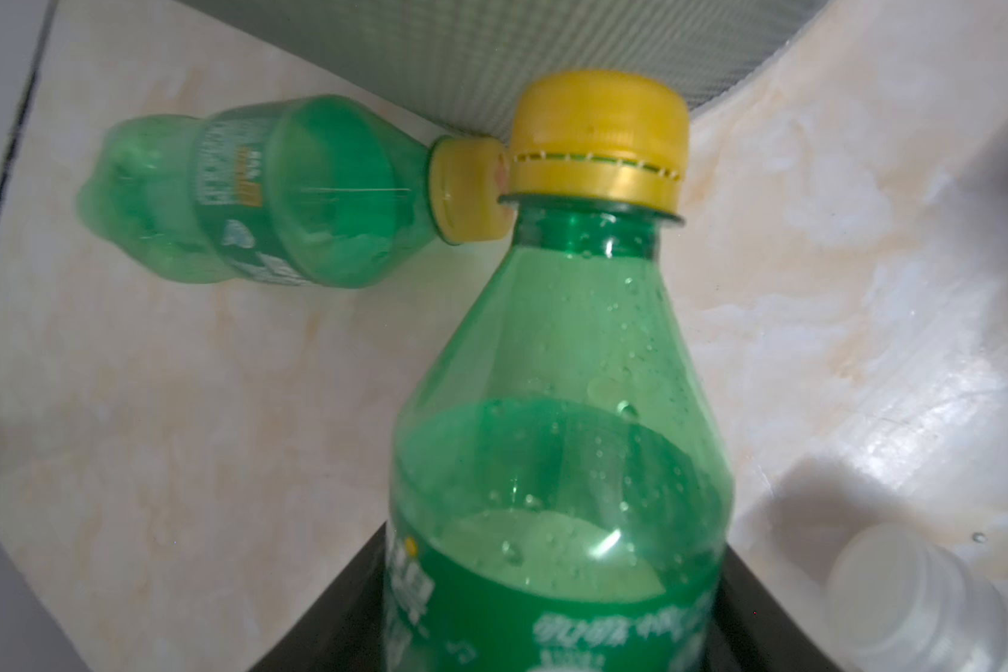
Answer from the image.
Which way should the camera pan to push the green bottle at (293, 194) further from the centre of the view, right or left?
(1) right (2) left
1
To move the view from the yellow cap at (601, 124) over to the green bottle at (293, 194), should the camera pan left or right?
(1) right (2) left
2
